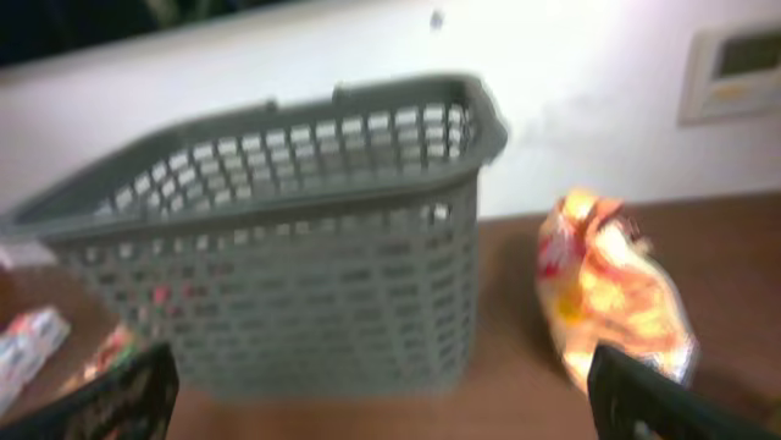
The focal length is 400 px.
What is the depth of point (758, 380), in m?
0.375
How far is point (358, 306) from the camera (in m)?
0.342
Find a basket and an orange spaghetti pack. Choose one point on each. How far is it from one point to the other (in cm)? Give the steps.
Basket: pixel (266, 232), depth: about 29.3 cm
Orange spaghetti pack: pixel (605, 291), depth: about 32.9 cm
Offset across the image: about 27.6 cm
Depth offset = 32.9 - 29.3 = 3.6 cm
Distance = sqrt(offset across the image^2 + depth offset^2) = sqrt(27.6^2 + 3.6^2) = 27.8 cm
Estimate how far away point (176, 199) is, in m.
0.533
